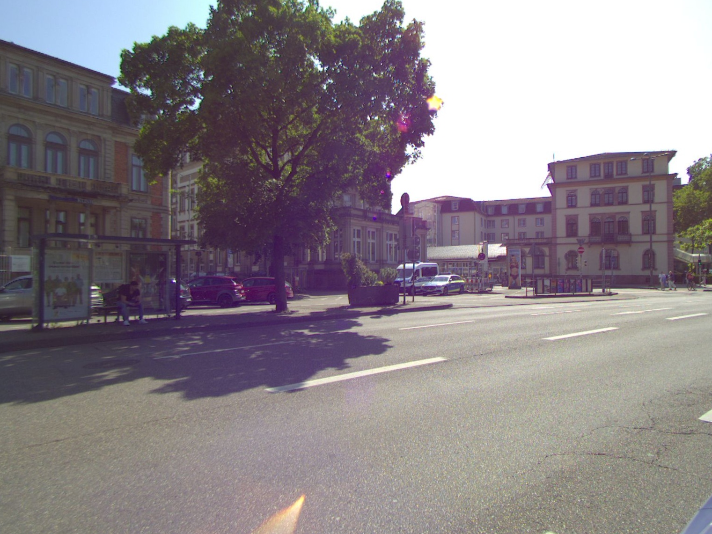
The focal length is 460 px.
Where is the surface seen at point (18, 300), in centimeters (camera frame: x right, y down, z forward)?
(-1186, 113, 1638)

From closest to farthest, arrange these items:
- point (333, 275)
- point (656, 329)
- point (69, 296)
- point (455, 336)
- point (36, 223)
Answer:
point (455, 336) → point (656, 329) → point (69, 296) → point (36, 223) → point (333, 275)

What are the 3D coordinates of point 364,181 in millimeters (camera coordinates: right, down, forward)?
(369, -3470, 19560)

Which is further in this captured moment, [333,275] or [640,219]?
[640,219]

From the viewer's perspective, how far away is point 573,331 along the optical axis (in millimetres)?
10647

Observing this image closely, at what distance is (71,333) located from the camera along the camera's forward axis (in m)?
10.7

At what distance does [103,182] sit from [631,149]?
208ft

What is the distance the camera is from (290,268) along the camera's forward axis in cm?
4071

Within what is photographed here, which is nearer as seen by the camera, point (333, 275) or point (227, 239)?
point (227, 239)

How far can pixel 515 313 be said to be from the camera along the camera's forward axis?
51.3 ft

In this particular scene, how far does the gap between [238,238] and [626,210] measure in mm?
57689

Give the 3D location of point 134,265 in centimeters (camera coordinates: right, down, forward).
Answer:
(-644, -6, 1352)

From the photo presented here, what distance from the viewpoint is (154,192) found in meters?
32.6

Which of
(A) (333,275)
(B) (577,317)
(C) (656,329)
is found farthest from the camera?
(A) (333,275)

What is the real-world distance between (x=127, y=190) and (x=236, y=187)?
58.0 feet

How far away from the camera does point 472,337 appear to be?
9814 mm

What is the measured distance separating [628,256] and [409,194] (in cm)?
5101

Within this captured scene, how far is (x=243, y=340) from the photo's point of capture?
33.5ft

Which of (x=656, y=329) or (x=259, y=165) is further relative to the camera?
(x=259, y=165)

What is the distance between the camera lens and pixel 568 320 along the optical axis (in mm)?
13109

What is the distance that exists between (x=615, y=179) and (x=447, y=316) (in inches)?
2170

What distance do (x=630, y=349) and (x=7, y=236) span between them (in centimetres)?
2740

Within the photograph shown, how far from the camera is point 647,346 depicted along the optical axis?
8.58 m
